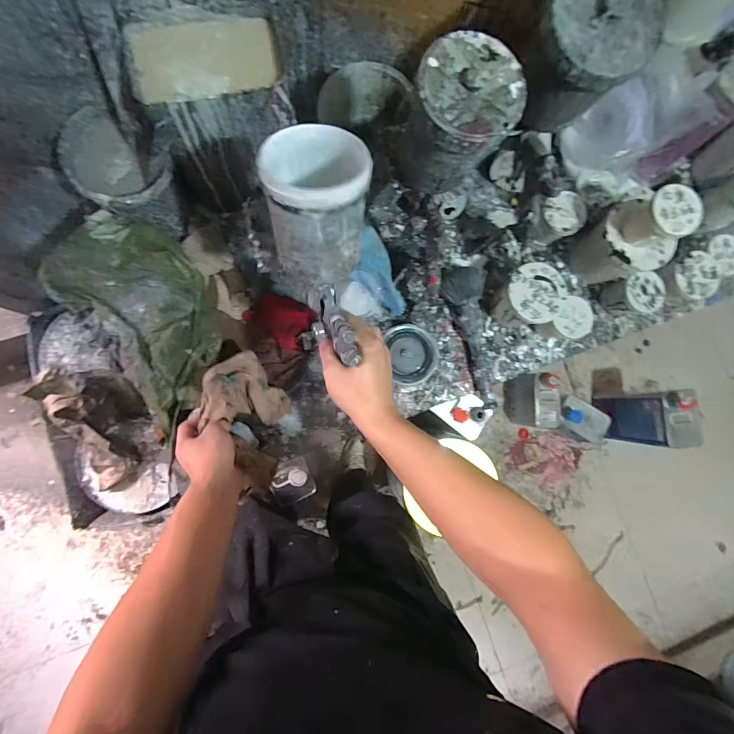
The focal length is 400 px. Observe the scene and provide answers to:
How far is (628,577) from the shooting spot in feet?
4.261

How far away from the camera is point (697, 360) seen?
52.32 inches

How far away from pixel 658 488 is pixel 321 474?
3.670ft

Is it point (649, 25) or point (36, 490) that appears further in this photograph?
point (36, 490)

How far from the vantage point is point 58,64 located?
46.2cm

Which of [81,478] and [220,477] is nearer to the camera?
[220,477]

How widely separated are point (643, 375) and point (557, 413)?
0.423 metres

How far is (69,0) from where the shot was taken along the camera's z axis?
40.2 cm

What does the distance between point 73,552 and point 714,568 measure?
6.705 feet

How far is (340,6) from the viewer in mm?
469

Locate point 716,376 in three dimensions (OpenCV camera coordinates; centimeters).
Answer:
(117.3, 3.2, 134.6)

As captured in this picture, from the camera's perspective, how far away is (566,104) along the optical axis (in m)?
0.422

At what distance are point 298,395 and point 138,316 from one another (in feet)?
0.880

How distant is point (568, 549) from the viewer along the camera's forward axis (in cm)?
34.5

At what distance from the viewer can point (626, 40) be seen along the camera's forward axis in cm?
35.7

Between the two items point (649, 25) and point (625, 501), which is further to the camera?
point (625, 501)

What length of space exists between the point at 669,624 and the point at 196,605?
153.3cm

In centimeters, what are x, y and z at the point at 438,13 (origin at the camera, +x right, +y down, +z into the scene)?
(8.3, -41.3, 46.9)

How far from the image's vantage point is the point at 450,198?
641mm

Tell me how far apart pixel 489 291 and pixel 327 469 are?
85.5 centimetres

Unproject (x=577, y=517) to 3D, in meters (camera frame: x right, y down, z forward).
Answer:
(0.700, 0.499, 1.333)

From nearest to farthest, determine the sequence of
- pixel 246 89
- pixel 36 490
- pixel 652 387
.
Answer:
pixel 246 89 < pixel 36 490 < pixel 652 387

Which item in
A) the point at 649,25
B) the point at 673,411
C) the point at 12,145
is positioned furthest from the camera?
the point at 673,411
